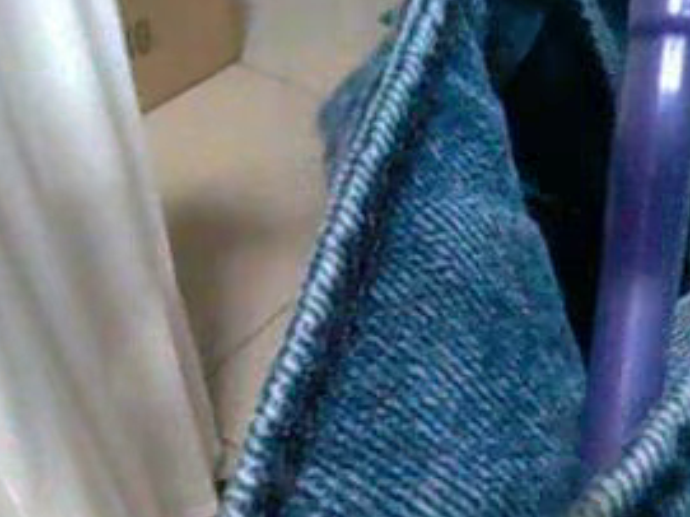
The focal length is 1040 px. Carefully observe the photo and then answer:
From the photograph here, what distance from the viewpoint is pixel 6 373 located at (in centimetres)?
50.3

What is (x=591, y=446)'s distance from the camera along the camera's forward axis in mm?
76

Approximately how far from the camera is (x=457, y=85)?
83 mm

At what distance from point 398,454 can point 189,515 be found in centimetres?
75.6

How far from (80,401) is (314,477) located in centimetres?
51.1

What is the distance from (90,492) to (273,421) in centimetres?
52.6

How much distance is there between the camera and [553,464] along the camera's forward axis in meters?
0.074

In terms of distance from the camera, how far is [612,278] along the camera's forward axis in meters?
0.088

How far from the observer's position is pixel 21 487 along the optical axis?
20.95 inches

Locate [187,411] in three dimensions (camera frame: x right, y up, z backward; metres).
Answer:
(-0.107, -0.105, -0.716)

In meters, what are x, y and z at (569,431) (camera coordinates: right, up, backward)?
(0.017, -0.013, -0.077)

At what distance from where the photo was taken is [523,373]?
0.076 meters

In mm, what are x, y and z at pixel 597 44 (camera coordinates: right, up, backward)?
(24, 21, -100)

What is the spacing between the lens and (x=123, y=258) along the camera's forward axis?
23.89 inches

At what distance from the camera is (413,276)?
0.074 m

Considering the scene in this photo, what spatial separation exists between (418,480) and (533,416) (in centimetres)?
1.2
